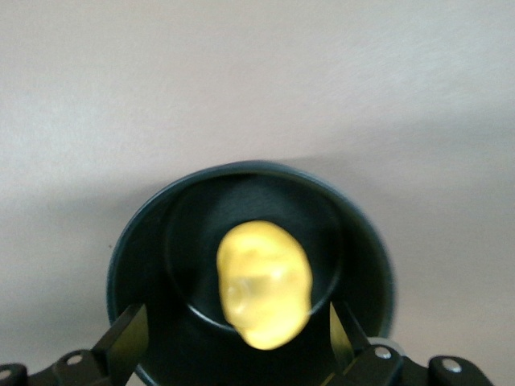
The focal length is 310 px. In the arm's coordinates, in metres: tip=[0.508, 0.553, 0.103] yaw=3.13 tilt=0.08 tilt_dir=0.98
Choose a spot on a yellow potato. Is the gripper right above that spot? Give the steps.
Yellow potato: at (264, 281)
Where the gripper would land: (245, 270)
Gap right in the image ≈ 0.013 m
Gap up in the image ≈ -0.007 m
Image right, in the arm's axes = (cos(yaw), sin(yaw)) = (cos(3.13), sin(3.13)) = (-1.000, 0.012)
Image up, in the arm's axes = (-sin(yaw), cos(yaw)) = (-0.012, -1.000)
Move = gap right · image right + gap up · image up = 0.013 · (-1.000, 0.012) + (-0.007) · (-0.012, -1.000) = (-0.013, 0.007) m
Goal = tip + move = (0.508, 0.553) + (-0.013, 0.007) = (0.495, 0.560) m
Length of the move = √((-0.013)² + 0.007²) = 0.015 m
Lined up (within 0.02 m)? 0.015 < 0.02, so yes
